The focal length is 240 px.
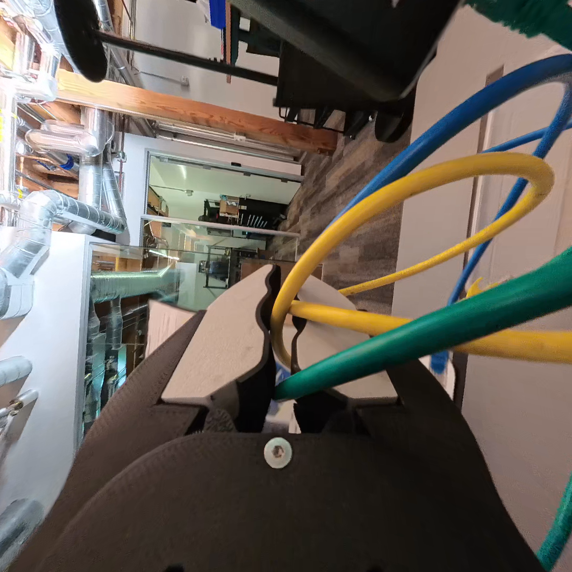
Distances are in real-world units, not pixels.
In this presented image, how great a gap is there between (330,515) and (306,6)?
0.392ft

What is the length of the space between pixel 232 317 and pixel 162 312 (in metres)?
0.404

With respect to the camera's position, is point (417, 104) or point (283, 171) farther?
point (283, 171)

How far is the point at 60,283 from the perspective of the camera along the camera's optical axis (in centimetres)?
221.5

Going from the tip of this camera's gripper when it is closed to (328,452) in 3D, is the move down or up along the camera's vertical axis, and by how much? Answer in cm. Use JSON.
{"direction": "down", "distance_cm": 4.4}

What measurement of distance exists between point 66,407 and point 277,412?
2976 mm

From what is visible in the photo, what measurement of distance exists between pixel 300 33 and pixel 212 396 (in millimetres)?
107

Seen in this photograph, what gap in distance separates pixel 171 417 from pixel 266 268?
0.254ft

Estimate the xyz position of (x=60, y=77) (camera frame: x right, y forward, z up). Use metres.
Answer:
(-2.006, 2.130, 1.853)

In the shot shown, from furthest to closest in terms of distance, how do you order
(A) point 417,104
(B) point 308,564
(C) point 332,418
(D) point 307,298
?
(A) point 417,104
(D) point 307,298
(C) point 332,418
(B) point 308,564

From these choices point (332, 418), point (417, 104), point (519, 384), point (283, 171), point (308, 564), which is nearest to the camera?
point (308, 564)

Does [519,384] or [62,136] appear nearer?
[519,384]

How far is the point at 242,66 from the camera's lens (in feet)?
13.817

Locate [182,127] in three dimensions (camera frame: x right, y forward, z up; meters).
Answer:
(-1.701, 3.932, 2.599)

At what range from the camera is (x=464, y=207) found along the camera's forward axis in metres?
0.382

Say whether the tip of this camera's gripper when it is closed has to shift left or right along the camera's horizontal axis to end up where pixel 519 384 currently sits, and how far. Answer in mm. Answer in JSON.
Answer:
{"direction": "right", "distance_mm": 284}

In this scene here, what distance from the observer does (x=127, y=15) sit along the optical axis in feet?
11.661

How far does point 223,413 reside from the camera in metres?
0.061

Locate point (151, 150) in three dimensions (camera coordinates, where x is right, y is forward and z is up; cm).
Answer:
(-196.7, 351.0, 197.6)

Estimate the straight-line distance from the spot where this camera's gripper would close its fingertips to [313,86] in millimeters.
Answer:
736

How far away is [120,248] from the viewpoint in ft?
9.408

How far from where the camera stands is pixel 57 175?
3.125 meters

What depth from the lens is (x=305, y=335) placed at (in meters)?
0.084

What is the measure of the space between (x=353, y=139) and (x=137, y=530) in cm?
279.7

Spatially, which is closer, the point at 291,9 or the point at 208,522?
the point at 208,522

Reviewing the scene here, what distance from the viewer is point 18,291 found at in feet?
6.601

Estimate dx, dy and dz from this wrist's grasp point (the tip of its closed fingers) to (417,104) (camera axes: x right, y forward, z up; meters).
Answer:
(0.278, 0.362, 0.374)
